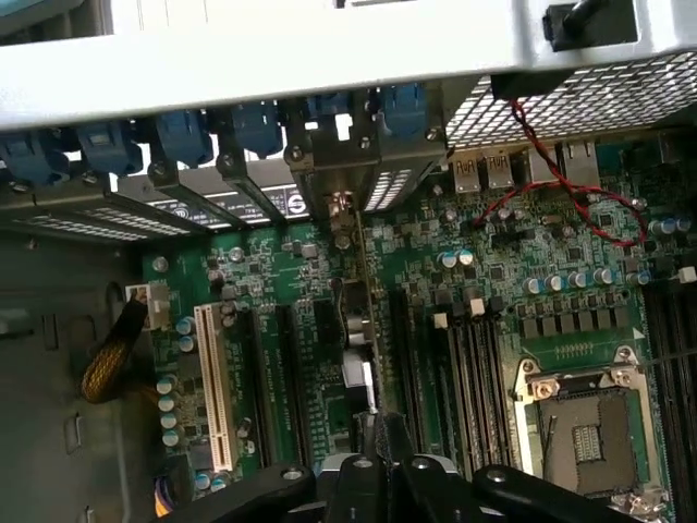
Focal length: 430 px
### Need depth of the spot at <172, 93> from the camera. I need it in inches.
3.4 in

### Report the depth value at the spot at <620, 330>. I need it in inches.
9.4 in

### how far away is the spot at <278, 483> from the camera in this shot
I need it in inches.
3.8 in

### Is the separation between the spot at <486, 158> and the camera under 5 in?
no

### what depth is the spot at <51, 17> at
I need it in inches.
9.4 in

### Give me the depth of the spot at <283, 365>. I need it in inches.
9.2 in

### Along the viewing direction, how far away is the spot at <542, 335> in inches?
9.2 in

